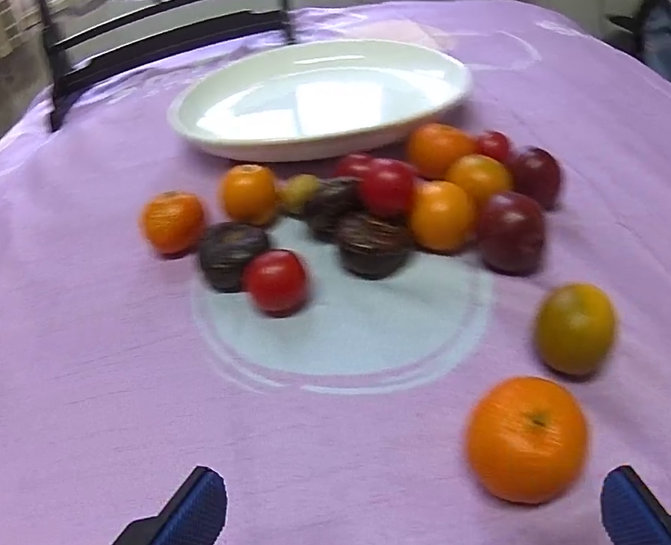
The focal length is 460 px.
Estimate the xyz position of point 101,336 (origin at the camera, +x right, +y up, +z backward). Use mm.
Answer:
(-134, -31, -237)

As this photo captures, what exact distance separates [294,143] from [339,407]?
0.571ft

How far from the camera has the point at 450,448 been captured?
16.5cm

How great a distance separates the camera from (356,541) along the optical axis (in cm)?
14.3

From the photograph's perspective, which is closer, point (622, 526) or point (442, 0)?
point (622, 526)

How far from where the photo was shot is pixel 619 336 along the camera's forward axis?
0.621 ft

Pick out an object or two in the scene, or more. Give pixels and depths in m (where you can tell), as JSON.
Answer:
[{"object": "yellow-green citrus", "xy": [574, 328], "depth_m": 0.165}, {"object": "white oval plate", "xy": [441, 99]}]

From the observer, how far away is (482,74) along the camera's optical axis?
1.426 feet

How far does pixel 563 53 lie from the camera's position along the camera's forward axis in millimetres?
482

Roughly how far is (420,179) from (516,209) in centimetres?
9.7

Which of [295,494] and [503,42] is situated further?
[503,42]

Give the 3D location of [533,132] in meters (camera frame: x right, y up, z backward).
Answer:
(0.156, 0.120, -0.342)

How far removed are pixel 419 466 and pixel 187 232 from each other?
191 millimetres

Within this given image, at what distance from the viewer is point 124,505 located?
164 millimetres

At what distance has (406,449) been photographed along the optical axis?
0.167m

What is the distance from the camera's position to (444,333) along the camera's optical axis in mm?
207

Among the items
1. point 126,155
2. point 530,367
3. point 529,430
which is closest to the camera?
point 529,430

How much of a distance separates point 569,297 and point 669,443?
0.078 m
